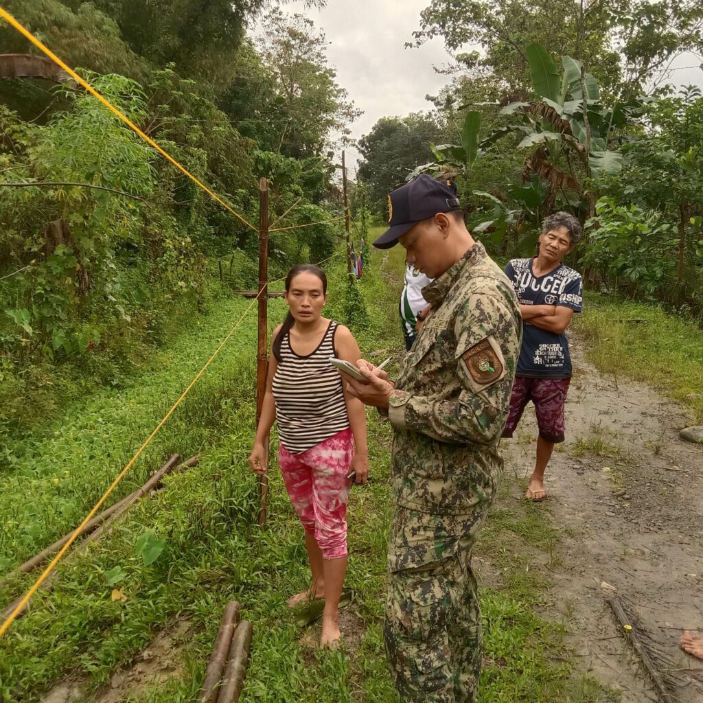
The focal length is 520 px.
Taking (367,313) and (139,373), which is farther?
(367,313)

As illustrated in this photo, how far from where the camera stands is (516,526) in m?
3.24

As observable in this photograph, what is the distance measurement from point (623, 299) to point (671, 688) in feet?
27.9

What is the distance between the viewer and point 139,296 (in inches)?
307

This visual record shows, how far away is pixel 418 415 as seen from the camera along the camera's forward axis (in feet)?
4.79

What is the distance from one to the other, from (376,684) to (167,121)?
11104mm

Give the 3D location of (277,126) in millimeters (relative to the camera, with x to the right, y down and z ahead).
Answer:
(-2725, -8303, 19156)

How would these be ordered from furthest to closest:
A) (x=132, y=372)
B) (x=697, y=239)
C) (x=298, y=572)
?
1. (x=697, y=239)
2. (x=132, y=372)
3. (x=298, y=572)

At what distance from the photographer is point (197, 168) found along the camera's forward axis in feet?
34.3

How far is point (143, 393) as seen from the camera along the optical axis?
549cm

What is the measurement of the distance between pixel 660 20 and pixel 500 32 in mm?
4412

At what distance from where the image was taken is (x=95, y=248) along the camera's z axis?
5559 millimetres

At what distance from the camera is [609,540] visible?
10.3 ft

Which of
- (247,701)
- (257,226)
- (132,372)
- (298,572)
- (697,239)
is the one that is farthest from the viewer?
(257,226)

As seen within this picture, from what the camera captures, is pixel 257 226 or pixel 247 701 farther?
pixel 257 226

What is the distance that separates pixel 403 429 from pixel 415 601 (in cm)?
50

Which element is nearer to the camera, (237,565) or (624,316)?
(237,565)

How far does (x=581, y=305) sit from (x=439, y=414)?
215 cm

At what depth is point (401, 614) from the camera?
155 centimetres

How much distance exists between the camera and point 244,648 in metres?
2.24

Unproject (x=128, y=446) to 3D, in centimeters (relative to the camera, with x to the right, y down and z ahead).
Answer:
(-183, 78, 425)

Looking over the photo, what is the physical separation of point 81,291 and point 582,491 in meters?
5.25

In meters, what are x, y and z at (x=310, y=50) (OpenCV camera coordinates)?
(-1.82, -13.42, 23.12)
